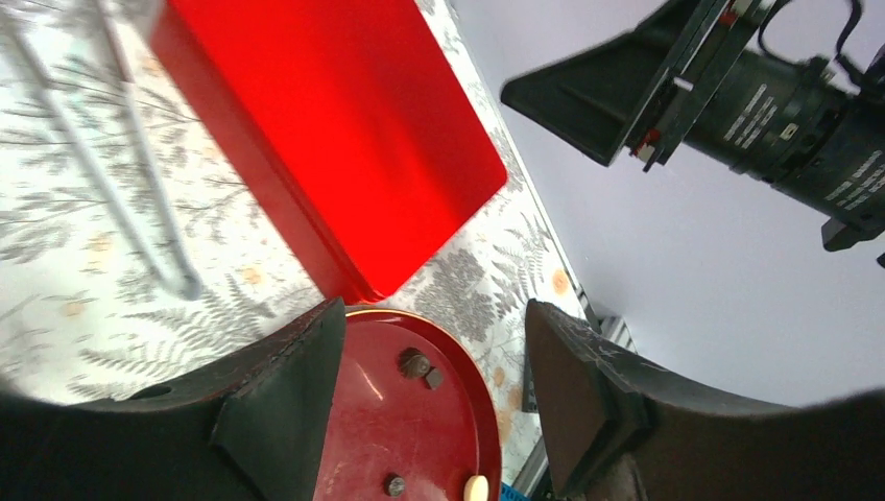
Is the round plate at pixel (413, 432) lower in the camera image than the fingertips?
Yes.

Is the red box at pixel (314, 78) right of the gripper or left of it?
Left, that's it.

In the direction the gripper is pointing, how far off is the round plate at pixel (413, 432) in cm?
About 6.2 cm along the axis.

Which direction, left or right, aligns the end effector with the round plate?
The answer is left.

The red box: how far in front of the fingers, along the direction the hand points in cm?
That'd be 22.0 cm.

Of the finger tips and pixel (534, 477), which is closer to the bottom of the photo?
Pixel (534, 477) is closer to the bottom edge than the finger tips.

